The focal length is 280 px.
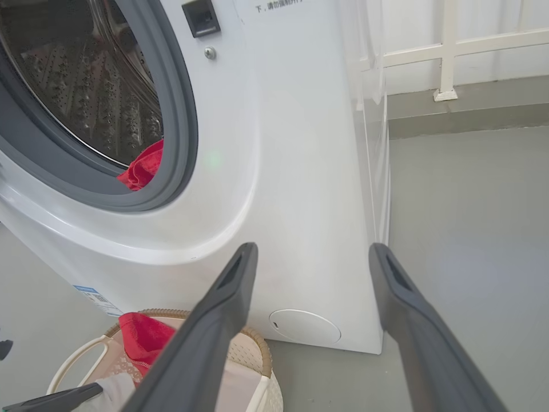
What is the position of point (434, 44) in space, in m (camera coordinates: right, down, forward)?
(0.416, -0.423, 0.684)

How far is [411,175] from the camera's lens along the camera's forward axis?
0.659 m

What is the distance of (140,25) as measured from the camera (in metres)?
0.197

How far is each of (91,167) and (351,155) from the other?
1.192ft

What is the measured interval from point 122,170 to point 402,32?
0.724 metres

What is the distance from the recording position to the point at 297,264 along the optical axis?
28.4 cm

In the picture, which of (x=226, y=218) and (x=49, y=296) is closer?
(x=226, y=218)

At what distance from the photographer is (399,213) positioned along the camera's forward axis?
0.581 m

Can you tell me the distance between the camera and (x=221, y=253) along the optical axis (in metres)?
0.313

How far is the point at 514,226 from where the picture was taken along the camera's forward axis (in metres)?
0.474

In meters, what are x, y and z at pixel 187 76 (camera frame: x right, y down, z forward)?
(-0.065, -0.097, 0.216)

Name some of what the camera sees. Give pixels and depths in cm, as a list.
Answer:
- white railing (446, 51): 67.8 cm

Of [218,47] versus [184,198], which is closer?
[218,47]

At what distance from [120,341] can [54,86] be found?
0.385 meters

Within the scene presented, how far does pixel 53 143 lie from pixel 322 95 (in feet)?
1.265

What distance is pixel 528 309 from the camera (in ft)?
1.193

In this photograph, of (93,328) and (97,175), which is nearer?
(97,175)

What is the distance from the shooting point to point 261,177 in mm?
227
